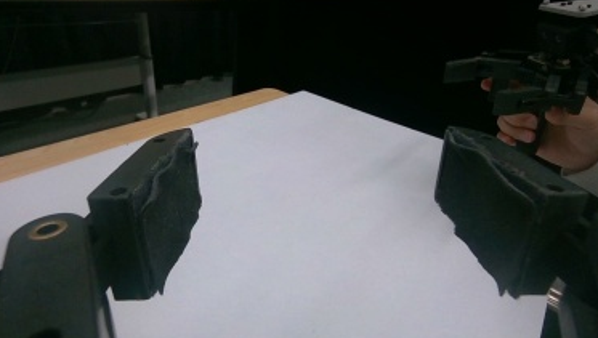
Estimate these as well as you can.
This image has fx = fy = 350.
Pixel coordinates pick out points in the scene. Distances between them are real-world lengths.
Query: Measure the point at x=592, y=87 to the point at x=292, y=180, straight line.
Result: About 13.2 inches.
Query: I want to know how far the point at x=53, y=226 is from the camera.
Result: Close to 2.7 inches.
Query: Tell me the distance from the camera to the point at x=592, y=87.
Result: The point at x=592, y=87 sits about 13.9 inches away.
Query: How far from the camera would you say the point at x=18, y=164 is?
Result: The depth is 17.3 inches.
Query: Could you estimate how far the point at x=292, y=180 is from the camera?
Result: Close to 17.7 inches.
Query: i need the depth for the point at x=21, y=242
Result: Roughly 2.5 inches.
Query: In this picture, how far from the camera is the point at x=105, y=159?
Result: Approximately 17.3 inches.
